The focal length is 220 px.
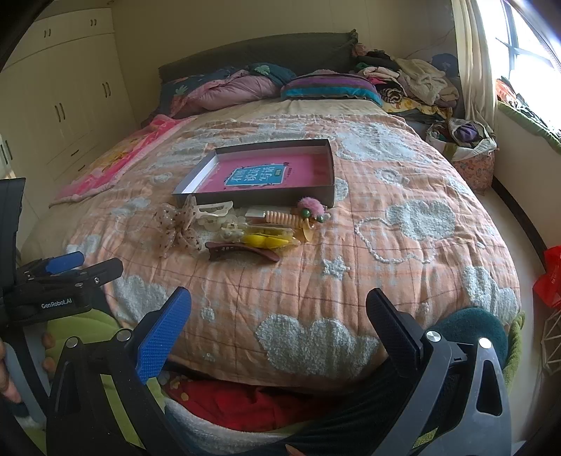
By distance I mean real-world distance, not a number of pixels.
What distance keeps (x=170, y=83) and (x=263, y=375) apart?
1830 millimetres

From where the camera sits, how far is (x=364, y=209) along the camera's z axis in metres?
0.333

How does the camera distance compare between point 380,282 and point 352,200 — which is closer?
point 380,282

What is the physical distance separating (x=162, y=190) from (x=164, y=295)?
30.9cm

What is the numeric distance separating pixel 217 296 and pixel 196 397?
0.183 meters

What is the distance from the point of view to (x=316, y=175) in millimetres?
416

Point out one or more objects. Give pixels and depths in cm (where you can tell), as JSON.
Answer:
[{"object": "dotted fabric bow", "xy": [175, 226], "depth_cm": 32.5}, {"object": "dark red clip", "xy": [264, 254], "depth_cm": 27.8}, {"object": "orange spiral clip", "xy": [281, 218], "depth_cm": 30.9}, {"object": "shallow dark box", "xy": [331, 168]}, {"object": "window", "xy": [526, 42]}, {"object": "wardrobe", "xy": [70, 105]}]

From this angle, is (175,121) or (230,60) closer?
(175,121)

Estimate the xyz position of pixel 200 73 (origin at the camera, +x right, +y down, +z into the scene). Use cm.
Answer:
(-83.2, -166.6, 172.5)

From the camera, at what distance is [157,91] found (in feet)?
6.497

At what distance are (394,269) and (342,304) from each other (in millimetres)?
86

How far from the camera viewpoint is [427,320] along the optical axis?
197 millimetres

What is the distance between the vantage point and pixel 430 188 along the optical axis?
350mm

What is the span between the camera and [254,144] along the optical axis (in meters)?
0.517

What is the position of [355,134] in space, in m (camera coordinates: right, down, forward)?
(0.242, -0.306, 0.608)

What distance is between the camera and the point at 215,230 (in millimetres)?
346

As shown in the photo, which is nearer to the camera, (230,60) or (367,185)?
(367,185)

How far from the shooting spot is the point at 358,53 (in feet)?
4.534
